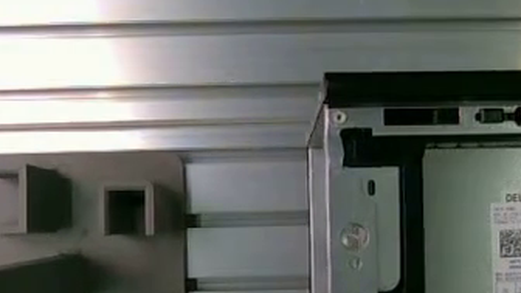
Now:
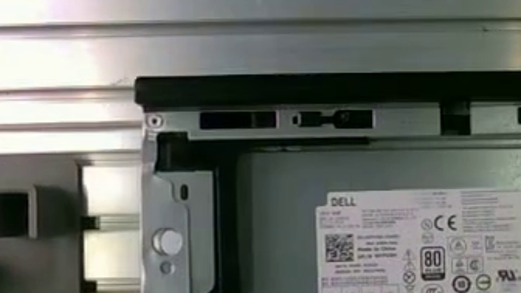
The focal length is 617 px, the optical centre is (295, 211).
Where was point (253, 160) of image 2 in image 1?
[429, 156]
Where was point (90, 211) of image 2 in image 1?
[193, 209]
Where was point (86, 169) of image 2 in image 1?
[190, 167]
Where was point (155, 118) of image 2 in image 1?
[340, 114]
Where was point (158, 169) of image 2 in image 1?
[346, 165]
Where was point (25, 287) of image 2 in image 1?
[129, 285]
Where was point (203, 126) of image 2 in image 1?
[387, 122]
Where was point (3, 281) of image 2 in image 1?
[107, 279]
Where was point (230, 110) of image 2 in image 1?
[413, 107]
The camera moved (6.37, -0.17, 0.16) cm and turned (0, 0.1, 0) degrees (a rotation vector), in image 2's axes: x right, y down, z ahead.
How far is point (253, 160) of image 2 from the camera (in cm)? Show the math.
Same point in image 1: (429, 156)
Lens distortion: small
Corrected for the turn = (429, 156) rotated by (0, -0.1, 0) degrees = (428, 156)
Shift in x = 428 - 253 = 175 px
Pixels from centre = 428 - 295 = 133 px
Depth = (focal length * move right - pixels from centre * move ahead) / shift = (617 * 6.37 - 133 * 0.16) / 175 = (3930.29 - 21.28) / 175 = 3909.01 / 175 = 22.3 cm
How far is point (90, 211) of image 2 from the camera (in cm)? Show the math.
Same point in image 1: (193, 209)
Lens distortion: small
Corrected for the turn = (193, 209) rotated by (0, -0.1, 0) degrees = (192, 209)
Shift in x = 192 - 90 = 102 px
Pixels from centre = 192 - 295 = -103 px
Depth = (focal length * move right - pixels from centre * move ahead) / shift = (617 * 6.37 - (-103) * 0.16) / 102 = (3930.29 - (-16.48)) / 102 = 3946.77 / 102 = 38.7 cm
